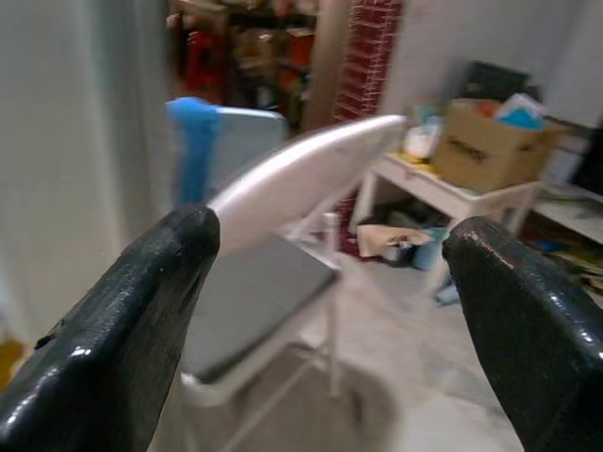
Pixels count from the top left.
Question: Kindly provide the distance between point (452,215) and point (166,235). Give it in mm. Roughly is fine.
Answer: around 1254 millimeters

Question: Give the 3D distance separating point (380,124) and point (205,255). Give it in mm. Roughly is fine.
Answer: around 426 millimeters

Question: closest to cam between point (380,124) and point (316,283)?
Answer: point (380,124)

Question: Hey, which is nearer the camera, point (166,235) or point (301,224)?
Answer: point (166,235)

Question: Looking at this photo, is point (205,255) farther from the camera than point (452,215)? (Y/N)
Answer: N

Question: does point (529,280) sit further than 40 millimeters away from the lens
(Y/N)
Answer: Y

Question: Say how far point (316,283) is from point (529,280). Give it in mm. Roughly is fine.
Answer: around 722 millimeters

